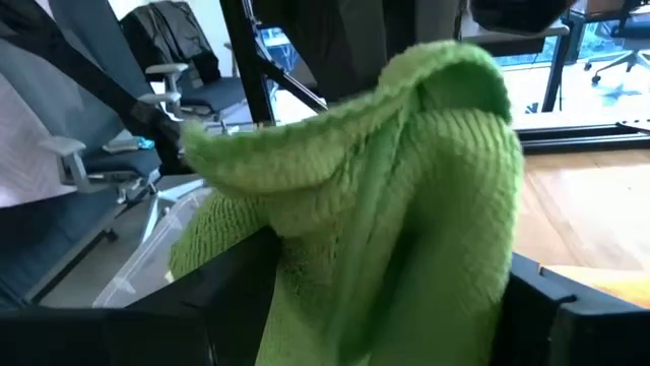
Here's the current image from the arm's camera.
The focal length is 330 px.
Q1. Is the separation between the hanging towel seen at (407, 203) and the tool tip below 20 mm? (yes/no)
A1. No.

